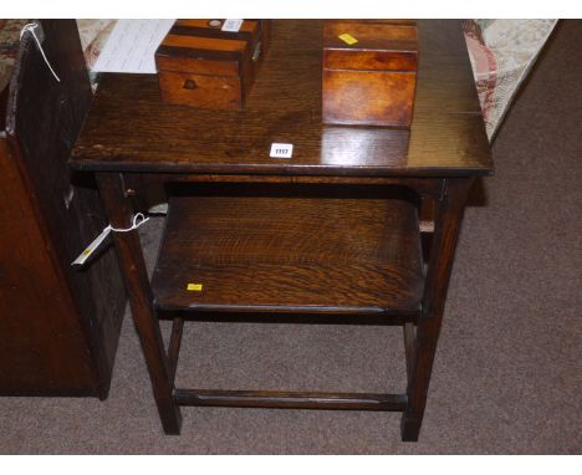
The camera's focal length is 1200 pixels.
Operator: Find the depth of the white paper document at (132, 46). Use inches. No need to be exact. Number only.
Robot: 76
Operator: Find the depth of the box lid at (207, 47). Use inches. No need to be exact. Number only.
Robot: 69
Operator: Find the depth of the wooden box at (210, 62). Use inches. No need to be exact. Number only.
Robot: 68
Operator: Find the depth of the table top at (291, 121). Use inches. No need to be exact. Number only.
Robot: 69
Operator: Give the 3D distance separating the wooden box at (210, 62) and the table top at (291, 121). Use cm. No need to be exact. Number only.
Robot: 15
